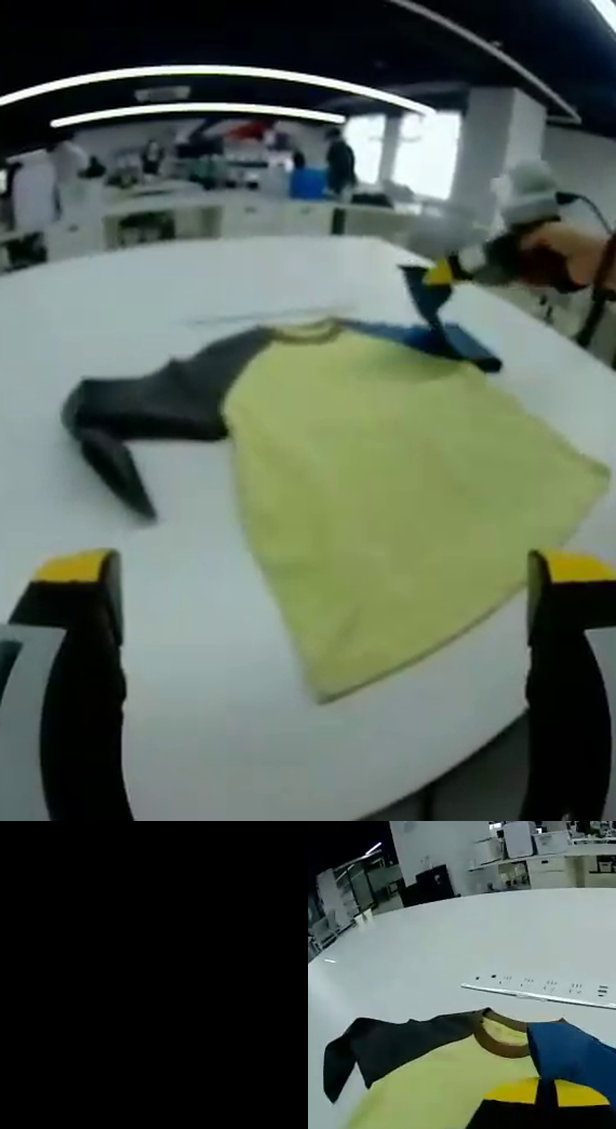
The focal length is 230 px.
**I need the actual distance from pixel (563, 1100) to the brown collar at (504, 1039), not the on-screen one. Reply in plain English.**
0.21m or so.

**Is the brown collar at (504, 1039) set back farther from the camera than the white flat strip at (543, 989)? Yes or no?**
No

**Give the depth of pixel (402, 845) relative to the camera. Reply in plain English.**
Its depth is about 2.61m.

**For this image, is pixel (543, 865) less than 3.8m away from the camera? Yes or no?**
Yes

